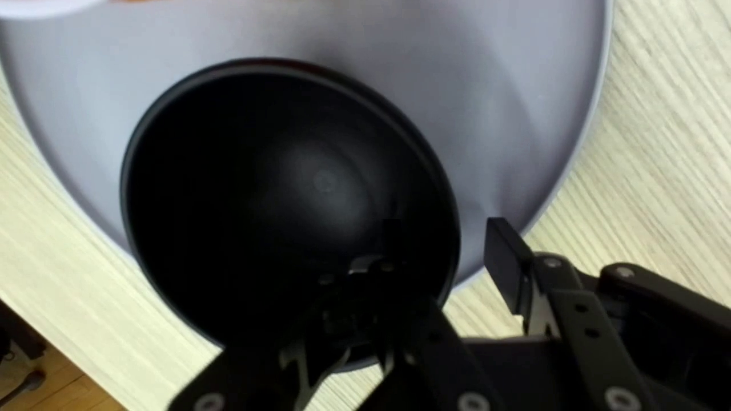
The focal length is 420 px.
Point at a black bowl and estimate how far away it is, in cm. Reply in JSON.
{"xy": [277, 158], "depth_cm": 18.1}
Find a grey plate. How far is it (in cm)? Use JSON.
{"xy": [486, 66], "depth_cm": 17.0}
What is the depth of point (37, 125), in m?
0.212
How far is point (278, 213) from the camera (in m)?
0.190
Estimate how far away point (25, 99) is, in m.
0.208
